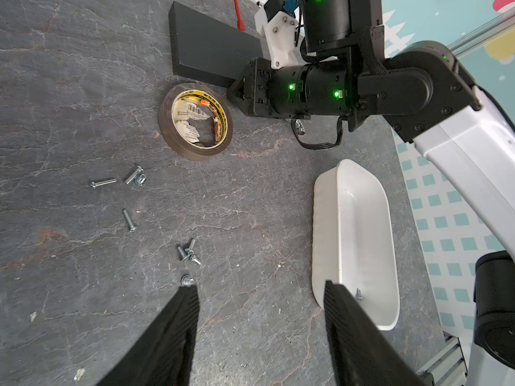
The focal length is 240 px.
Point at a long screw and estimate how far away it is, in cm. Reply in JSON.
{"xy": [96, 184], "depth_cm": 24.4}
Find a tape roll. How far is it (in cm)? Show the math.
Location: (189, 96)
Edges: (175, 86), (213, 155)
Apparent size = √((213 - 175)² + (155 - 86)²) = 79 px
Real size ≈ 9.9 cm
Distance = focal length · real size / apparent size = 240 · 9.9 / 79 = 30.1 cm
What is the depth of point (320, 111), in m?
0.27
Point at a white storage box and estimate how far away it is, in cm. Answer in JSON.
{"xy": [353, 252], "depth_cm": 46.1}
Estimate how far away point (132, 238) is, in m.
0.25
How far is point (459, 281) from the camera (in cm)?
63.6
